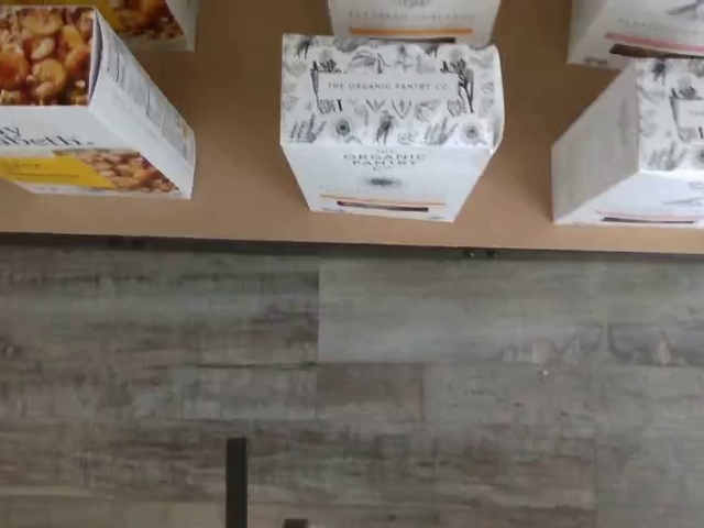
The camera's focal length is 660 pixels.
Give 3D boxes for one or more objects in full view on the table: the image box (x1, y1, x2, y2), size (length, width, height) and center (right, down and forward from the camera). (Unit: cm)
1. white patterned box: [280, 34, 504, 221], [12.3, 6.4, 19.3], [2.4, -7.8, 45.7] cm

